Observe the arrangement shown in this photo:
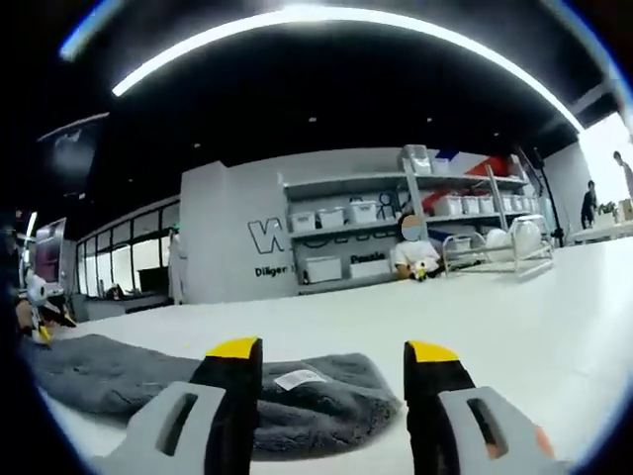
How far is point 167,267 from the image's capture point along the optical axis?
293.8 centimetres

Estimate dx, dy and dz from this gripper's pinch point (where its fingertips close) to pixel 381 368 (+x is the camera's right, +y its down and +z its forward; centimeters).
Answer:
(5.2, 9.1, 9.0)

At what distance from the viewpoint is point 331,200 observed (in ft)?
9.273

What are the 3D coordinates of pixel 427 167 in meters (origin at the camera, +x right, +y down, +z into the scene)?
(1.275, -1.026, 2.341)

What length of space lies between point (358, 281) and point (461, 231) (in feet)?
6.572

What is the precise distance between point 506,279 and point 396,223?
1817 mm

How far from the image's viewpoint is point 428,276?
92.7 centimetres

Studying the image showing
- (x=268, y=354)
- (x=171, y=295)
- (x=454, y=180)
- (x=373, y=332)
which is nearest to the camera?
(x=268, y=354)

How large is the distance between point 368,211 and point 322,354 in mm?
2072

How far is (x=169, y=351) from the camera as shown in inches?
11.07

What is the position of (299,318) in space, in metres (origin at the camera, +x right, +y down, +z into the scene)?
(-0.081, 0.195, 0.553)

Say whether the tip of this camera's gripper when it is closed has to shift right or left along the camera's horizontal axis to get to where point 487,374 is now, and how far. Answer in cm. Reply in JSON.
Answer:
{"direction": "right", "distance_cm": 14.6}

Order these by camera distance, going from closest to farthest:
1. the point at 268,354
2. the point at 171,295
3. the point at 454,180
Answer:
the point at 268,354 → the point at 171,295 → the point at 454,180

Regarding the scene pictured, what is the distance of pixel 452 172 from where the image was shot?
10.026 feet

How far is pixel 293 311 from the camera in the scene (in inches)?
26.31

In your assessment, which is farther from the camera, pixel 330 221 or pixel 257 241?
pixel 257 241

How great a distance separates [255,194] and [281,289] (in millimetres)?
1377

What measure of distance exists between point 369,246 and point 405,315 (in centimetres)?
239.4

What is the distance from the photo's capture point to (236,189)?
275.9cm

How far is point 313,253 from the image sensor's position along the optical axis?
2748mm

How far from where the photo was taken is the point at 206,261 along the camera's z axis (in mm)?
2508

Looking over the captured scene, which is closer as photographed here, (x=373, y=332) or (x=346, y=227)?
(x=373, y=332)

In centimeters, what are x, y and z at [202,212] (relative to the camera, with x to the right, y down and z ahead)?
(-180.1, -50.3, 256.8)

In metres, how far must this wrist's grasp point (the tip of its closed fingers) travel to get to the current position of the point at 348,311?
0.454

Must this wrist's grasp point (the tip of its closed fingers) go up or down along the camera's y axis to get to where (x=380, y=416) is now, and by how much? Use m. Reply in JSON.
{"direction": "down", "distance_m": 0.077}

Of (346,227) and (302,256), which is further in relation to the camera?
(302,256)

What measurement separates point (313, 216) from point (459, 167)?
2882mm
